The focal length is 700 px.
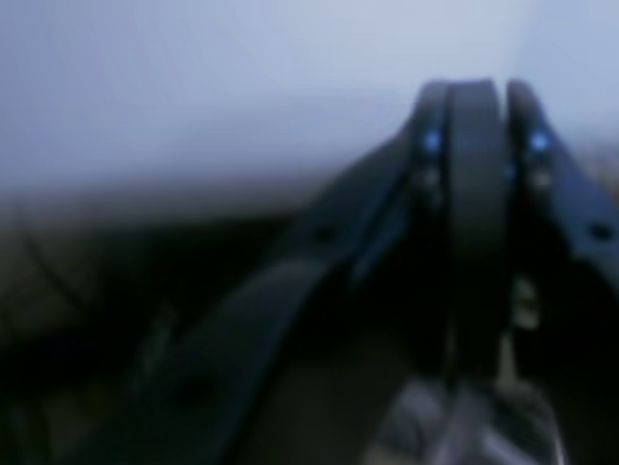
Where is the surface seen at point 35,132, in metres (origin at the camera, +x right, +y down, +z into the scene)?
(-0.058, -0.023, 0.171)

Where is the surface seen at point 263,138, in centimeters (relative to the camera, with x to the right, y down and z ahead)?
(-0.9, -1.9, 14.9)

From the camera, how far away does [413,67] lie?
135 millimetres

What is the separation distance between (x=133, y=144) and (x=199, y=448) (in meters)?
0.109

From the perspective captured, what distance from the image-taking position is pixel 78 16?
164 mm

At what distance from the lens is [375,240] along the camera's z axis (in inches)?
3.37

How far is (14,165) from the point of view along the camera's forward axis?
174mm

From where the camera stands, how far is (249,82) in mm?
148

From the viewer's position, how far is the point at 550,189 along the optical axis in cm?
8.6

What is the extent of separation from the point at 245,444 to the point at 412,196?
4.0 cm

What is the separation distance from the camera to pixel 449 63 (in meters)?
0.132

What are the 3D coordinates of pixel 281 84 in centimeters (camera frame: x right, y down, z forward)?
(-0.5, -3.0, 14.6)

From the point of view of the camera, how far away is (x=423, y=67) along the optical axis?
13.4cm

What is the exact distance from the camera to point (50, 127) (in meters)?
0.169
